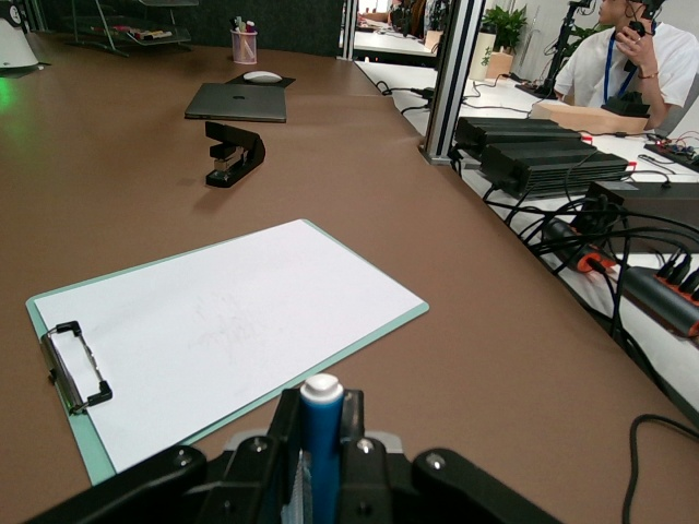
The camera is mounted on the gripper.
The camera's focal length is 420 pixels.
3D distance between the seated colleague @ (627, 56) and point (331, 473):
170.1 centimetres
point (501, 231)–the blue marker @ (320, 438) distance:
50.7 centimetres
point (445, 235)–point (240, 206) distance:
27.8 centimetres
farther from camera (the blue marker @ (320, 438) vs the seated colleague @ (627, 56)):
The seated colleague
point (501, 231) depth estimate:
59.2 centimetres
